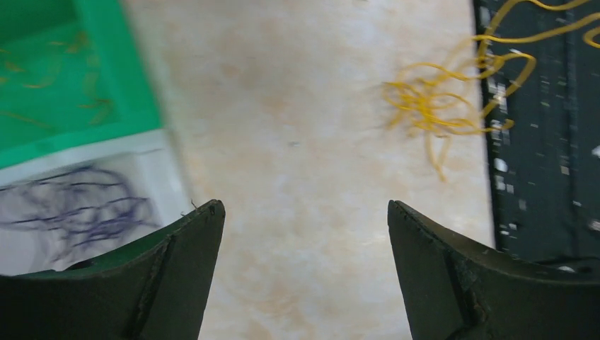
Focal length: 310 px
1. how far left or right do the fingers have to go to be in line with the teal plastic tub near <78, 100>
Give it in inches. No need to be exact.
From here, 8 inches left.
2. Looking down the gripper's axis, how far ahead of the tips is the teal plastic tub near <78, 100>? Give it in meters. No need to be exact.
Estimated 0.14 meters.
